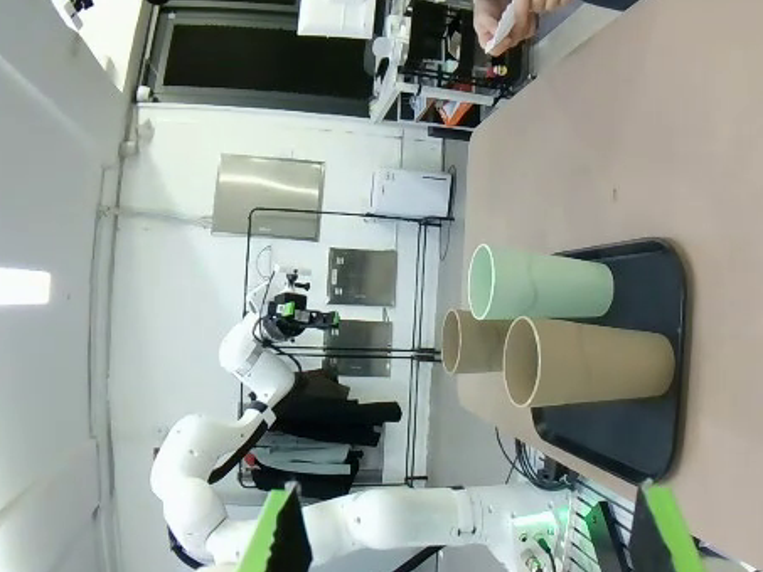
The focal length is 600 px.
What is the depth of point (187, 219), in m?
4.320
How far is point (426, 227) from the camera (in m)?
4.722
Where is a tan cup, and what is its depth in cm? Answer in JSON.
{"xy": [558, 362], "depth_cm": 52.9}
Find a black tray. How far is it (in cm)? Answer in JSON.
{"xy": [629, 438], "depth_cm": 64.9}
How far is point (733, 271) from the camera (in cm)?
49.9
